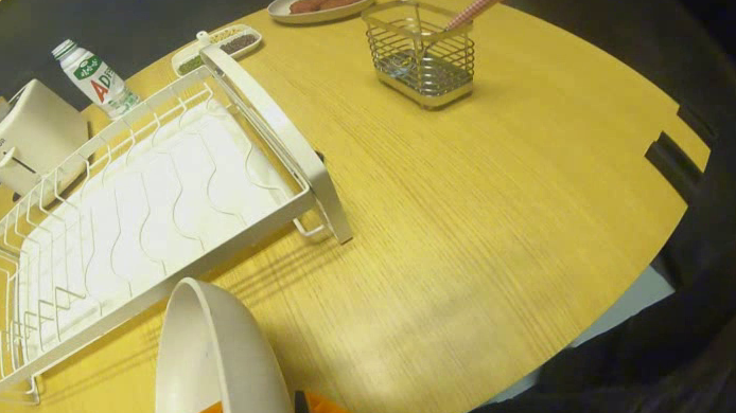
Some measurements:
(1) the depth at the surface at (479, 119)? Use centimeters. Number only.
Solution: 28.7
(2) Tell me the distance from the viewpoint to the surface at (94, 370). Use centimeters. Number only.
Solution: 20.3
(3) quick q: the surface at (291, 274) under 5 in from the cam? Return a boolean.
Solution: false
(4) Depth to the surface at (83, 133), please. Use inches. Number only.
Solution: 15.9
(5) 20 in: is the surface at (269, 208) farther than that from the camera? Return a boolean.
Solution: false
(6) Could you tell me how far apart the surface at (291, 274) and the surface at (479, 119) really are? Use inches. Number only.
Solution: 8.6
